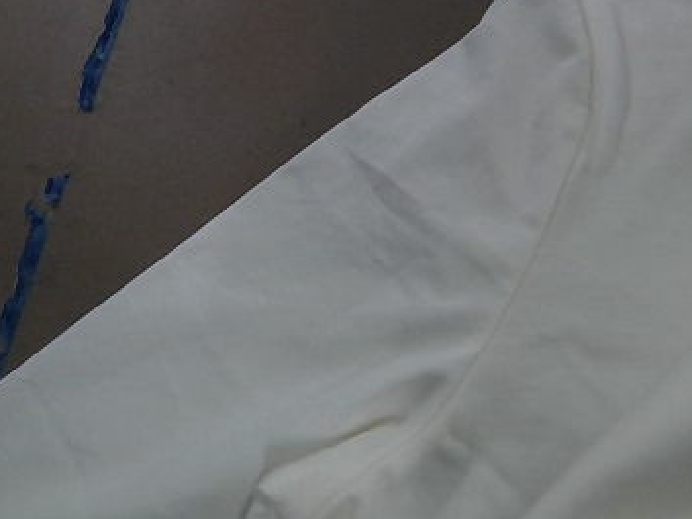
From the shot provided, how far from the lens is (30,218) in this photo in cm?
37.7

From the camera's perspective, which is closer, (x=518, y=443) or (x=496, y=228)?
(x=518, y=443)

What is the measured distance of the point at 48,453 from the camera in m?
0.345

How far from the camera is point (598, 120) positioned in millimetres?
298

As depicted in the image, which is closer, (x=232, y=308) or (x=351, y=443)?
(x=351, y=443)

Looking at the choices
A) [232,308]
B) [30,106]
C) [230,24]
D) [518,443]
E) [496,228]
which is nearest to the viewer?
[518,443]

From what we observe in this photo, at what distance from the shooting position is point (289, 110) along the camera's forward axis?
1.128 feet

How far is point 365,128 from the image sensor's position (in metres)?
0.329

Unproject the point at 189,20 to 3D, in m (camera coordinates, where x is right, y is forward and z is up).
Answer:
(-0.065, 0.373, 0.099)

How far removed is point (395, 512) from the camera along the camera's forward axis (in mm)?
290

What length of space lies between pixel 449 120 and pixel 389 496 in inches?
5.09

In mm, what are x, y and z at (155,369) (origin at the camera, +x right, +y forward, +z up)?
(-70, 337, -40)

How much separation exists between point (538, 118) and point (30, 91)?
22.3 centimetres

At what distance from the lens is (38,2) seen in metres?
0.408

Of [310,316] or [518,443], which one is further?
[310,316]

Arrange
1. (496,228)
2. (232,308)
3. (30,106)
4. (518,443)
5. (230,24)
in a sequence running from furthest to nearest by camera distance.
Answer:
1. (30,106)
2. (230,24)
3. (232,308)
4. (496,228)
5. (518,443)

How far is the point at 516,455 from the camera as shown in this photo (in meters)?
0.280

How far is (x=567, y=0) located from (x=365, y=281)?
121 mm

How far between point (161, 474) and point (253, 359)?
0.052 meters

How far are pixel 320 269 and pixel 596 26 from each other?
0.128m

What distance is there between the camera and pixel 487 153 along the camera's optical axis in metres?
0.310

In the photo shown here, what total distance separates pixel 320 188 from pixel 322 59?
0.173 ft

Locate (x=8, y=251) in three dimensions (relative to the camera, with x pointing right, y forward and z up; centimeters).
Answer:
(-13.8, 37.7, 0.3)
